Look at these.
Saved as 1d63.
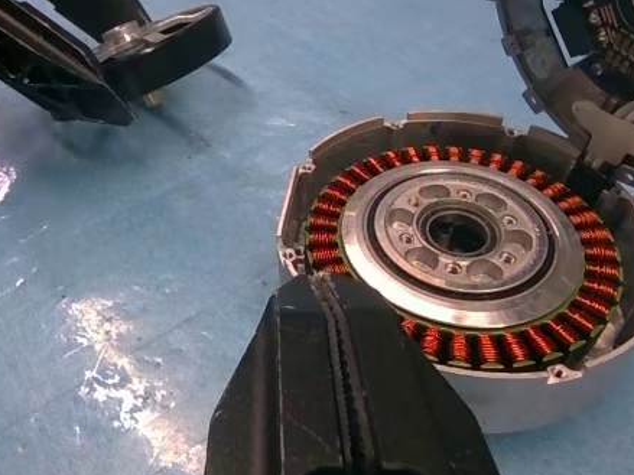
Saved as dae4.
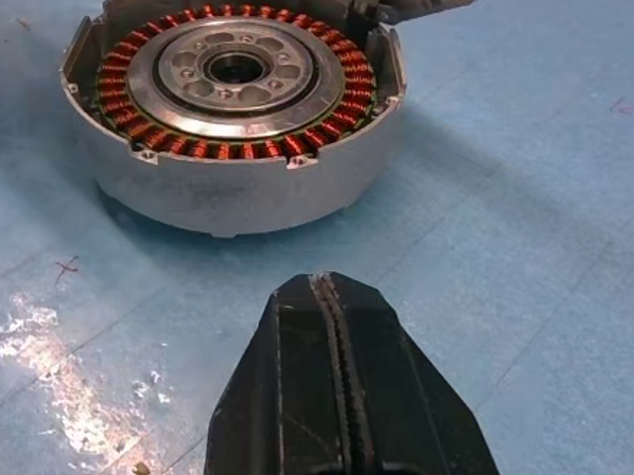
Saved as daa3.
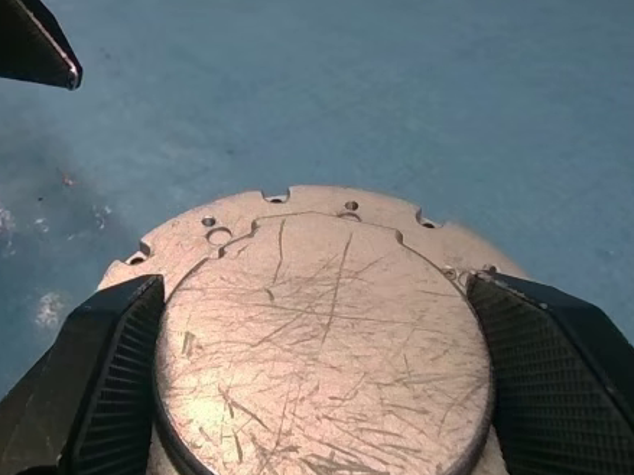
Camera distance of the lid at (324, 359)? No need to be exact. 9 cm
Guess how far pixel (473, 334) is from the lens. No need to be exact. 10 cm
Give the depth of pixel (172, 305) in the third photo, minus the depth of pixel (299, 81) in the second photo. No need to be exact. -6 cm
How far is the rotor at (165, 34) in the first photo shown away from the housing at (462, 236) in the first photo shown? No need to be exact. 14 cm
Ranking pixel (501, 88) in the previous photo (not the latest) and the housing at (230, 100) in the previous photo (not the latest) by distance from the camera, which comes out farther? Pixel (501, 88) in the previous photo (not the latest)
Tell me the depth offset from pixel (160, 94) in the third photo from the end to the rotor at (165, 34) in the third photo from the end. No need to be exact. -3 cm
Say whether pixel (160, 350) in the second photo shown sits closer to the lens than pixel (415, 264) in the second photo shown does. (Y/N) Y
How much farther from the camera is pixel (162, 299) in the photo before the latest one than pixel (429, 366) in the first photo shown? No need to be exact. 7 cm
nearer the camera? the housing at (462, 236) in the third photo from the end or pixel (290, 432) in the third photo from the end Pixel (290, 432) in the third photo from the end
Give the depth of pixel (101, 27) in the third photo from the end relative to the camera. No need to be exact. 25 cm
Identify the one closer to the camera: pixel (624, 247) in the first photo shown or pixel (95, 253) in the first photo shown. Pixel (624, 247) in the first photo shown
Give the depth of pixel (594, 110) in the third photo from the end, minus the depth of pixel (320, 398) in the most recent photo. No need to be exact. 7 cm
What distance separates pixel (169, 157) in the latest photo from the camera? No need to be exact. 22 cm
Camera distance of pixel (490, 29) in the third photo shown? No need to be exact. 31 cm
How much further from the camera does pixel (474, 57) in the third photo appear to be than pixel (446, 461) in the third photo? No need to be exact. 21 cm
